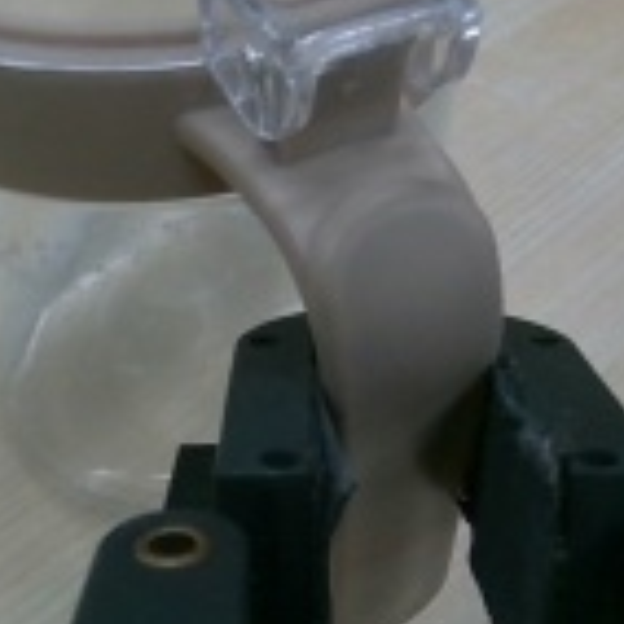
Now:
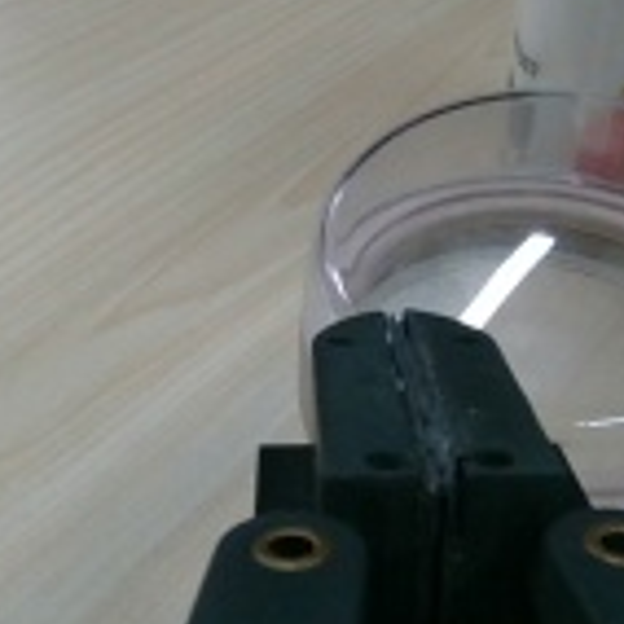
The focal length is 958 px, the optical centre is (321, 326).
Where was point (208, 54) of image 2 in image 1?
out of view
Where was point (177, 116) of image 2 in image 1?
out of view
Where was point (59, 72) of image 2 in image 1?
out of view
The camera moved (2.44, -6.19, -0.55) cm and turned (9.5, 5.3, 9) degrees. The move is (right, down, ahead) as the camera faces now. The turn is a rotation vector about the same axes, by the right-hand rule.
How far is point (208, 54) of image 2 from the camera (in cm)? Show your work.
Match in image 1: out of view, so can't triangulate
Depth by eye: about 42.4 cm
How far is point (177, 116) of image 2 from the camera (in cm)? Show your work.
Match in image 1: out of view, so can't triangulate
Depth by eye: about 38.2 cm
